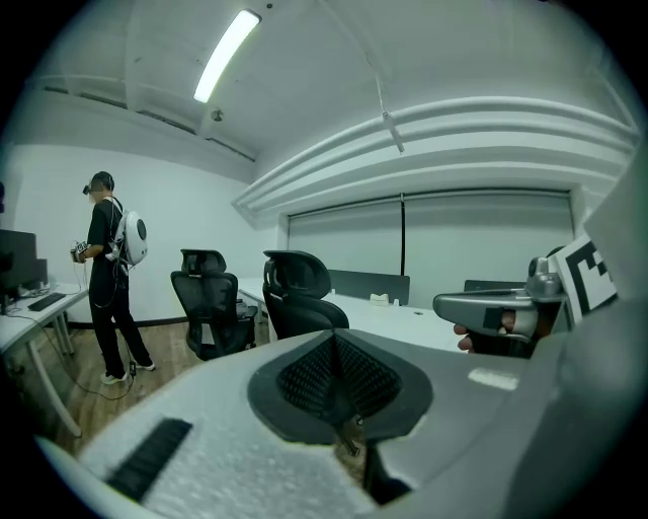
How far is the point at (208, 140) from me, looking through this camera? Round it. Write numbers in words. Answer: One hundred eighty-four centimetres.
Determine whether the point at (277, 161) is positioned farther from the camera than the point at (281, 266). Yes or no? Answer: Yes.
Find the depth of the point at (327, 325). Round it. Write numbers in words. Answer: Forty-three centimetres.
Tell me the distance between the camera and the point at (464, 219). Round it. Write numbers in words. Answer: One hundred three centimetres.
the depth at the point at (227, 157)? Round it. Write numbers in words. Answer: Two hundred seventeen centimetres.
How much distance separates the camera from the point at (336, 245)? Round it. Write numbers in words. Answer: One hundred eighty-one centimetres.
